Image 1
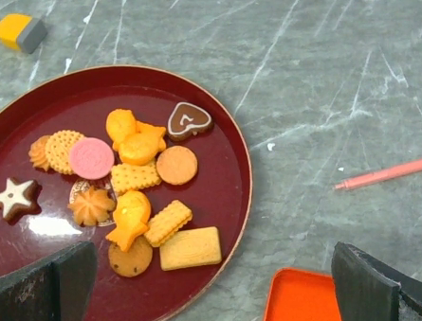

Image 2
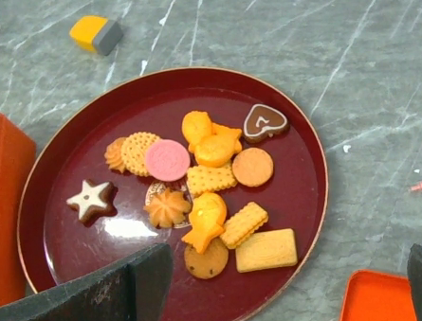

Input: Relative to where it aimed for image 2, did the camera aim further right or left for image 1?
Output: right
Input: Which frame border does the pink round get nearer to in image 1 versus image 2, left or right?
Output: left
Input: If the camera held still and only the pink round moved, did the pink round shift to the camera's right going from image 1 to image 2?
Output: yes
